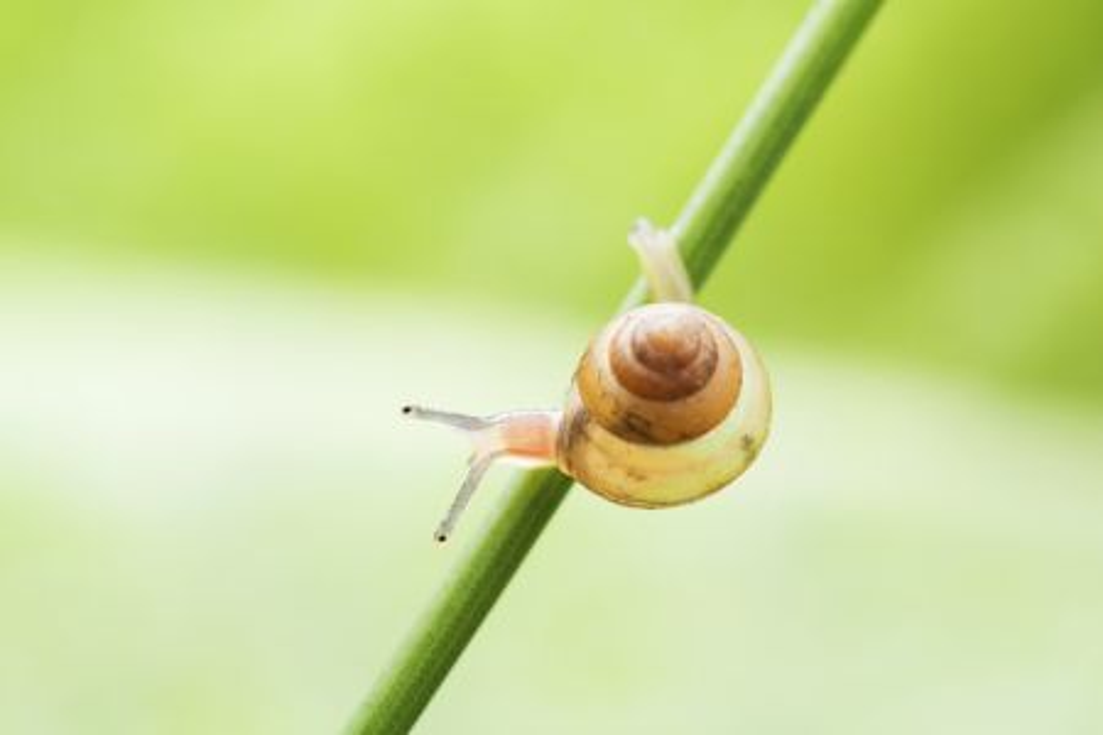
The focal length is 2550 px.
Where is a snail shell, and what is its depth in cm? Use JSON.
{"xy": [665, 407], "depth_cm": 14.3}
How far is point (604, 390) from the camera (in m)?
0.14
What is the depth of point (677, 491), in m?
0.15
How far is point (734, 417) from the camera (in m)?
0.15
